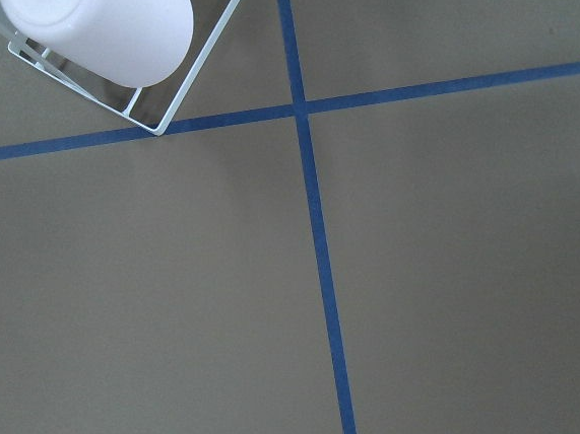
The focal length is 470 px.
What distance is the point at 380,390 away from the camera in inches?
14.29

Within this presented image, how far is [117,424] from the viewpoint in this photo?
14.14 inches

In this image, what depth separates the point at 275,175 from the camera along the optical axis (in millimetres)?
371

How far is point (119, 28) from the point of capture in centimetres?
23.0

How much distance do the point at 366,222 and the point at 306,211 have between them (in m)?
0.048

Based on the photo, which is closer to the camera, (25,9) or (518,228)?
(25,9)

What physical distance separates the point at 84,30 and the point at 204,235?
0.601ft

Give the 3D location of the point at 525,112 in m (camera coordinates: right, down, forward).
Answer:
(0.185, -0.083, 0.376)

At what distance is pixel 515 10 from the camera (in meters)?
0.380

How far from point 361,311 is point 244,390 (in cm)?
10.9

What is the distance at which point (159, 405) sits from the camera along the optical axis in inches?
14.19

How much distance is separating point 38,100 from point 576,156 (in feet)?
1.398

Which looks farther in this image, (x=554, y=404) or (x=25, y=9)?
(x=554, y=404)

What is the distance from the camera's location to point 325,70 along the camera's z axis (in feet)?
1.233

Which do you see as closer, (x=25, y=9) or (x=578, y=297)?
(x=25, y=9)

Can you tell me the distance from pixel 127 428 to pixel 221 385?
0.080 m

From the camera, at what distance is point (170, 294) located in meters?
0.365

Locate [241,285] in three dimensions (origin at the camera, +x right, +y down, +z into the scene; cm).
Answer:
(-3.8, 5.3, 36.6)

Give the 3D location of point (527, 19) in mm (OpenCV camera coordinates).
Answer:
(188, -157, 379)

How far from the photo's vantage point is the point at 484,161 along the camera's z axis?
1.224ft

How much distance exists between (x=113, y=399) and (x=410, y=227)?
0.874ft
